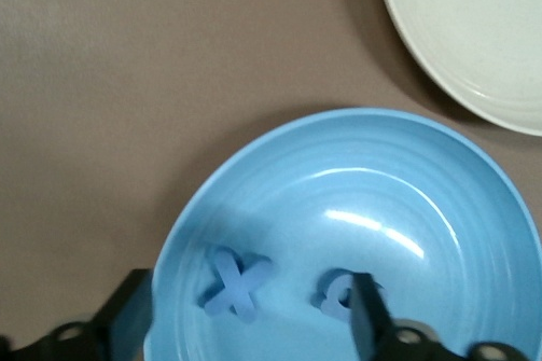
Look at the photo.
Left or right of the claw is the blue plate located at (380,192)? right
10 cm forward along the gripper axis — would that still leave it short of the blue plate? no
